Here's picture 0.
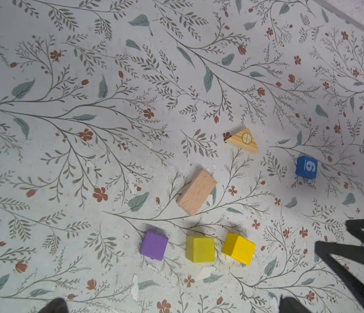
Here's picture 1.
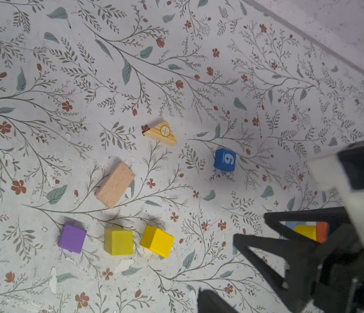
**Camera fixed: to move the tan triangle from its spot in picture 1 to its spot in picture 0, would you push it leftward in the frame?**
No

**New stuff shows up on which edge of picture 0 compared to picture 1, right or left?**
Left

